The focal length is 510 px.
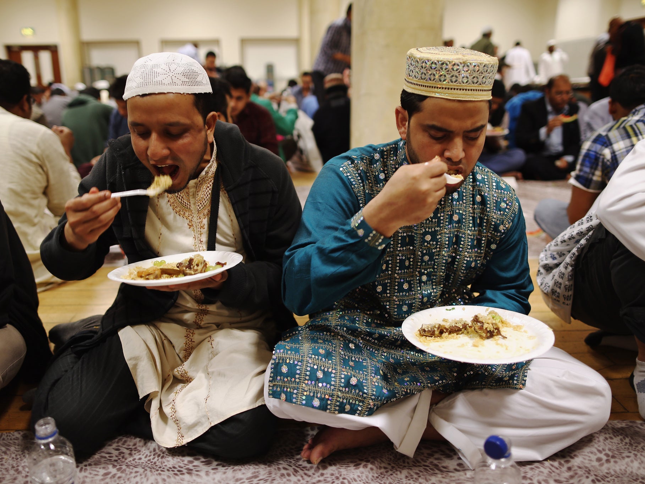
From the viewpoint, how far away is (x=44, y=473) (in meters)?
1.36

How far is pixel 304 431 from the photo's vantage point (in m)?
1.77

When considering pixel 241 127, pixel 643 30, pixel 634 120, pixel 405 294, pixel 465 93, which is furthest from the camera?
pixel 643 30

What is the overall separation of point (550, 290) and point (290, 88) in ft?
34.6

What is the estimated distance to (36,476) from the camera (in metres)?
1.34

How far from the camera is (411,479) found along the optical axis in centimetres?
153

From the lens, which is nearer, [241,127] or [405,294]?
[405,294]

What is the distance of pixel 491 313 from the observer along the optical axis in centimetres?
161

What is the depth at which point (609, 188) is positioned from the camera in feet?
6.00

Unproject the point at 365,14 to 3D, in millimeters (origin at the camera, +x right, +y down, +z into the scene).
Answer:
(360, -1897, 4263)

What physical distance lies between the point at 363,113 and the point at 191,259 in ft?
10.7

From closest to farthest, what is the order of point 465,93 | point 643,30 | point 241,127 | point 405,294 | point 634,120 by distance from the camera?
point 465,93 < point 405,294 < point 634,120 < point 241,127 < point 643,30

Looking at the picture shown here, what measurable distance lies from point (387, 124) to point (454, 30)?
46.2ft

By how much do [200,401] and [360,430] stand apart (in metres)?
0.52

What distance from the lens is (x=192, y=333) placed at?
181 cm

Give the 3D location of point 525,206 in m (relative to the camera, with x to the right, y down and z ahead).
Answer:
(2.03, -0.36, 5.19)

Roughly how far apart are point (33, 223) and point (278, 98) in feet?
28.8

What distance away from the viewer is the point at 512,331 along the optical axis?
1542mm

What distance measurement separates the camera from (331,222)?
1.58m

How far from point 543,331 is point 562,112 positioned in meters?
6.15

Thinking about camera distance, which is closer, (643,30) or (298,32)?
(643,30)

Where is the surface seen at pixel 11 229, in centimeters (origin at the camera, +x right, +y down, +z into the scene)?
(-117, -5, 189)

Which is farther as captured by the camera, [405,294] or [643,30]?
[643,30]
